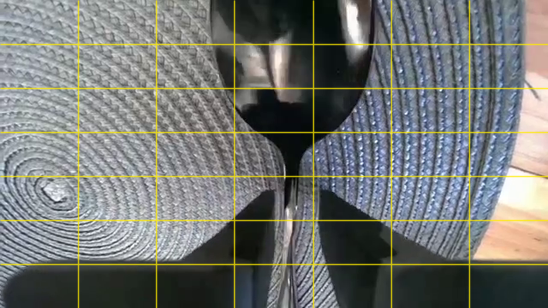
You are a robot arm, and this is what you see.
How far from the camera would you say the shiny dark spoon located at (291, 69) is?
8.3cm

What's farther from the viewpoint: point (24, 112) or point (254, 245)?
point (24, 112)

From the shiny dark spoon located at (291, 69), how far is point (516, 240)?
10.9cm

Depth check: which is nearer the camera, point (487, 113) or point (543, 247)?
point (487, 113)

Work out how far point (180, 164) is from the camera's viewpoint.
11.1cm

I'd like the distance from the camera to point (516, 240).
10.6cm

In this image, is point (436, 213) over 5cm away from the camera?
yes

